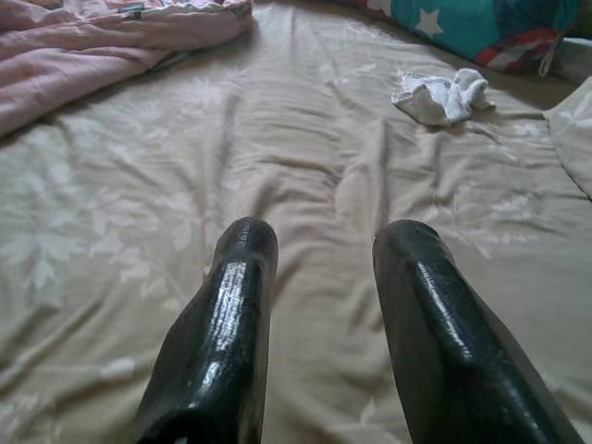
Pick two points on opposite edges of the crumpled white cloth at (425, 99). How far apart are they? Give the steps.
Actual size: about 16.1 cm
Opposite edges: (391, 102), (484, 94)
Size in the image = sqrt((484 - 391)^2 + (102 - 94)^2) = 93 px
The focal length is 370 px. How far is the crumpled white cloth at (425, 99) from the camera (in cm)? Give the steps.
Distance from the camera = focal length * actual size / size in the image = 370 * 16.1 / 93 = 64.1 cm
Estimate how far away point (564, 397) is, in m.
0.29
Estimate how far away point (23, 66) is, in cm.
47.9
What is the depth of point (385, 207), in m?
0.43
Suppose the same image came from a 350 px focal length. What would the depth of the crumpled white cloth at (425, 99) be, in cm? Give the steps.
Distance from the camera = focal length * actual size / size in the image = 350 * 16.1 / 93 = 60.6 cm
